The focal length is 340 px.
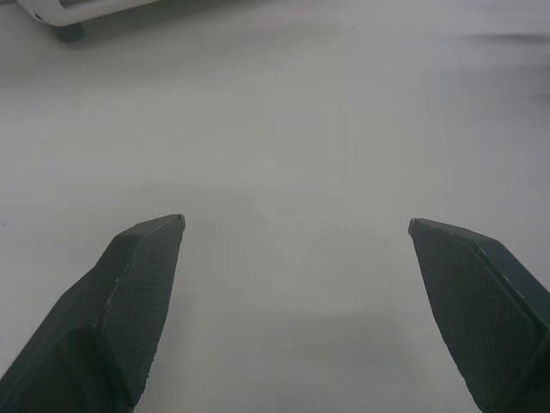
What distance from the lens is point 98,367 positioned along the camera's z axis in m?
0.059

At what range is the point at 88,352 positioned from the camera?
0.189 feet

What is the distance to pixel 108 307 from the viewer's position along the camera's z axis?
61 millimetres

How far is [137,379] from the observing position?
0.217 ft

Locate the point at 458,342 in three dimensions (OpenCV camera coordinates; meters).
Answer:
(0.040, 0.030, 0.074)

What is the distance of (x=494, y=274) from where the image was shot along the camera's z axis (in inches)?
2.58

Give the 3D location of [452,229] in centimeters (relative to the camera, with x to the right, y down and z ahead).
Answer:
(4.4, 0.5, 8.3)

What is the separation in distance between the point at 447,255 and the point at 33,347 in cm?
8.6

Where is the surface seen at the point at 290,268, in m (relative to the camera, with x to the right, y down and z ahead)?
(0.005, 0.019, 0.106)

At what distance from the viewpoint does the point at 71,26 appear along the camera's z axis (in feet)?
0.681

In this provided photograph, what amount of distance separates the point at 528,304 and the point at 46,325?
0.277 feet

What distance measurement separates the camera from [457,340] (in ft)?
0.244

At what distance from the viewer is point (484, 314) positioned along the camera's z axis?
0.068 meters

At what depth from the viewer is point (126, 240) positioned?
7.2 cm
